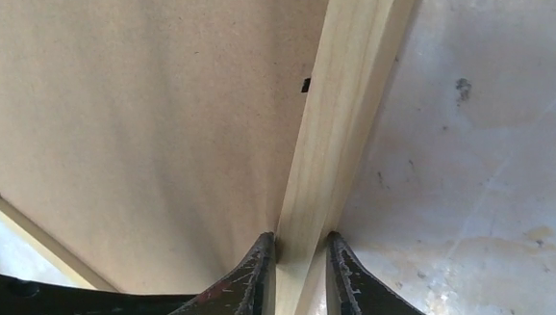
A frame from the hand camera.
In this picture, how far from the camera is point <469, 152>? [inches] It's about 4.2 in away.
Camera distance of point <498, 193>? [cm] About 10.6 cm.
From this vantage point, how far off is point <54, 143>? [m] Close to 0.245 m.
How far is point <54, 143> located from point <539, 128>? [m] Straight line: 0.240 m.
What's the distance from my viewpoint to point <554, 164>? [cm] Around 9.5 cm.
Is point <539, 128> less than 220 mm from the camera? Yes
